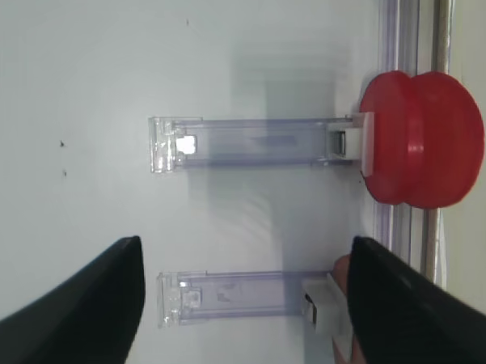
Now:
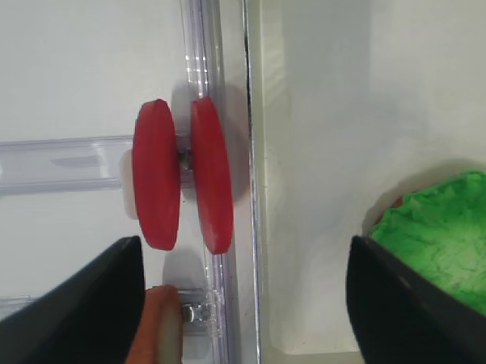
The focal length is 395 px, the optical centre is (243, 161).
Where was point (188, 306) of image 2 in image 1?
hidden
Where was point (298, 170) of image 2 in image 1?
hidden
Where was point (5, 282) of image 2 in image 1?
[188, 255]
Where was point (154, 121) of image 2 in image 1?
[406, 84]
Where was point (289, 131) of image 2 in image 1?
hidden
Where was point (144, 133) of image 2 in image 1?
[407, 89]
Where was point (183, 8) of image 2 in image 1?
[381, 11]
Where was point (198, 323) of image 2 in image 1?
hidden
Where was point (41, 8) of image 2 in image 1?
[265, 6]
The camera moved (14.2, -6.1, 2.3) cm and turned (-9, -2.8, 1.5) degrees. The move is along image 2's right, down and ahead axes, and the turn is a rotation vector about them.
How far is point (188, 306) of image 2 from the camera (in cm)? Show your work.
Match in image 1: hidden, so can't triangulate
Depth by eye ≈ 28.6 cm
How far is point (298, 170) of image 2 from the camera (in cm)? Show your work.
Match in image 1: hidden, so can't triangulate
Depth by eye ≈ 26.1 cm
